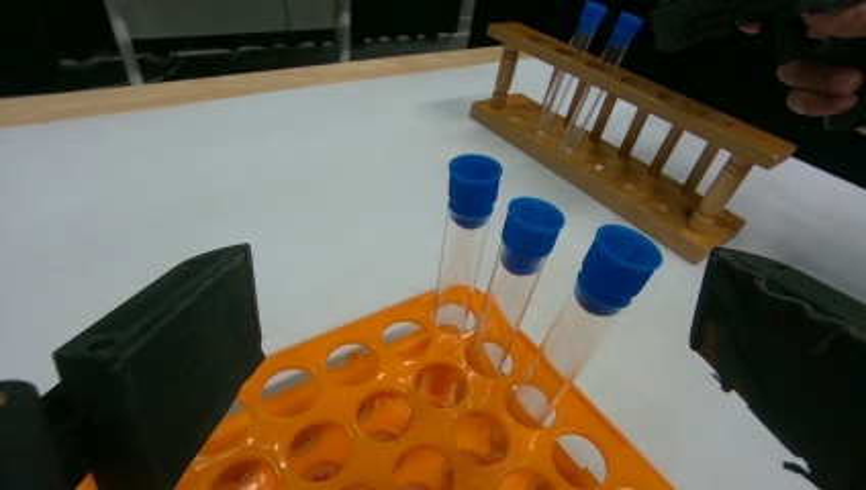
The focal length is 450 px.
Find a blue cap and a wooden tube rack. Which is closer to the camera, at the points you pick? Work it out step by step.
Blue cap: at (623, 258), depth ≈ 10.5 cm
Wooden tube rack: at (681, 217), depth ≈ 32.1 cm
Depths: 10.5 < 32.1
Closer: blue cap
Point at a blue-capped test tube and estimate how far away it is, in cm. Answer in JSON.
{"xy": [534, 219], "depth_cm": 12.4}
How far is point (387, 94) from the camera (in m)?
0.44
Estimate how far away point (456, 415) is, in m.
0.15
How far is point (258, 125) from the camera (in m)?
0.36
